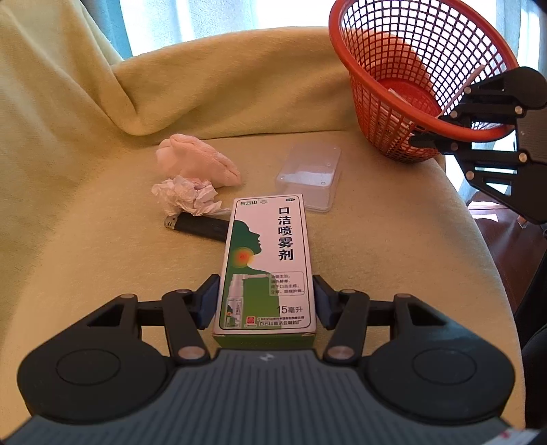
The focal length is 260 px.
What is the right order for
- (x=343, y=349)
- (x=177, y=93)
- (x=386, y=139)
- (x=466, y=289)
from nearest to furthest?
(x=343, y=349)
(x=466, y=289)
(x=386, y=139)
(x=177, y=93)

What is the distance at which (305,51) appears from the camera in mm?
311

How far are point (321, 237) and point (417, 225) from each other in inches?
4.05

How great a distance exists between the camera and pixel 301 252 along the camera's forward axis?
0.132 meters

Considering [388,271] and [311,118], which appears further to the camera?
[311,118]

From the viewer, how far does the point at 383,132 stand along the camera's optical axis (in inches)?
10.29

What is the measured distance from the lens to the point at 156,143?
0.422m

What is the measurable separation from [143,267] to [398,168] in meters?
0.316

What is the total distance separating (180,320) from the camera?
76 mm

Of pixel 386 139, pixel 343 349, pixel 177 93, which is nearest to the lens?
pixel 343 349

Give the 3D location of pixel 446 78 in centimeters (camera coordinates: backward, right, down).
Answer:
(-25.6, 25.2, -19.8)

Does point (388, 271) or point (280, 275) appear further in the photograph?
point (388, 271)

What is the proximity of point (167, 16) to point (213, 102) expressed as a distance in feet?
0.799

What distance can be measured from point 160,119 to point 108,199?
16.8 centimetres

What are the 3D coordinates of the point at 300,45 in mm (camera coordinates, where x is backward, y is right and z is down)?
(-304, 46, -248)

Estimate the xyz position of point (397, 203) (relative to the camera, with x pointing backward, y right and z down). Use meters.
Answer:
(-0.251, 0.139, -0.017)

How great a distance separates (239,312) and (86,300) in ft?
0.577

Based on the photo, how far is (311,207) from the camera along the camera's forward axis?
25.0 cm

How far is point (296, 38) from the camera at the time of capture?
0.299 m

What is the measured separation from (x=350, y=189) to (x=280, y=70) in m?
0.208

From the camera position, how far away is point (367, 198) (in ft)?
0.855

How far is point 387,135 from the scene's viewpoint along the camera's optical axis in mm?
259
